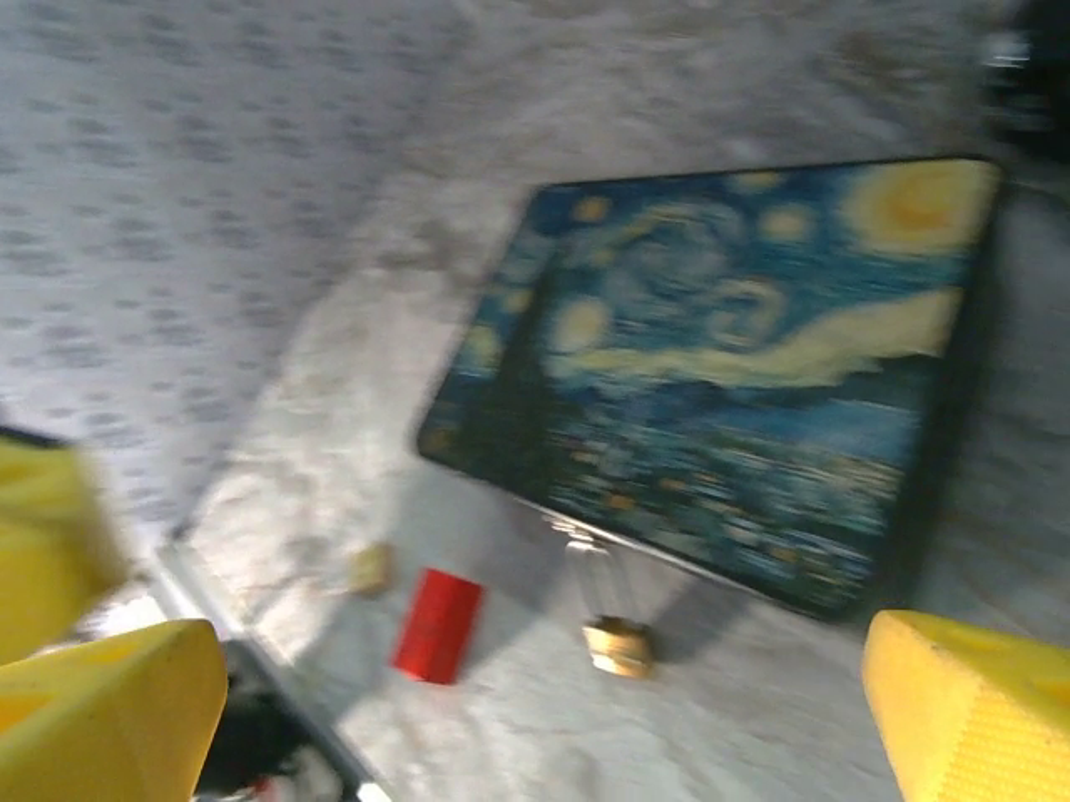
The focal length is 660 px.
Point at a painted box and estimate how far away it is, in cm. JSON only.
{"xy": [736, 385], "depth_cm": 25.3}
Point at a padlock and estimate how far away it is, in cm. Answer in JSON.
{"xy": [616, 644], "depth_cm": 30.8}
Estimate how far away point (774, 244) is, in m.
0.268
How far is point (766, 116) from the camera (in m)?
0.405
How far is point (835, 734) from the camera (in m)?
0.258
